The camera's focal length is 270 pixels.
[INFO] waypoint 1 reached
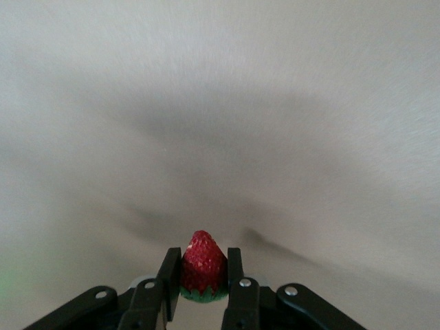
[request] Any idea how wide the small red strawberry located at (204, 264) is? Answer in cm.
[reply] 2.4 centimetres.
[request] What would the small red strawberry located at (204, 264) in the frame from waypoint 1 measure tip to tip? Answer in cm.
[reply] 3.7 centimetres.
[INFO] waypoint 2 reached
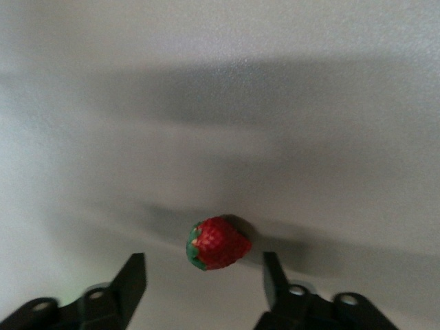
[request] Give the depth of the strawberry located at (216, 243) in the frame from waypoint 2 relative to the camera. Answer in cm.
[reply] 14.6 centimetres.
